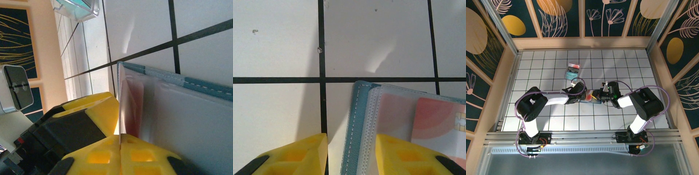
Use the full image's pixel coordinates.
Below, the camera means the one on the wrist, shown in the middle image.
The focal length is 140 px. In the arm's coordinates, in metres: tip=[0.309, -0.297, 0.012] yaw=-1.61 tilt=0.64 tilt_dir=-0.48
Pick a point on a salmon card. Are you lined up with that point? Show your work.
Salmon card: pixel (440, 120)
Where the gripper would land if it went straight down: (349, 139)
Gap right in the image ≈ 0.075 m
Gap up in the image ≈ 0.010 m
Image right, in the arm's axes = (cos(yaw), sin(yaw)) = (cos(-1.61), sin(-1.61)) = (-0.039, -0.999)
Image up, in the arm's axes = (-sin(yaw), cos(yaw)) = (0.999, -0.039)
Move = gap right × image right + gap up × image up = 0.075 × (-0.039, -0.999) + 0.010 × (0.999, -0.039) = (0.007, -0.075) m
Goal = tip + move = (0.309, -0.297) + (0.007, -0.075) = (0.316, -0.372) m
Distance to move = √(0.007² + (-0.075)²) = 0.075 m
Lined up (within 0.02 m)? 0.075 ≥ 0.02, so no
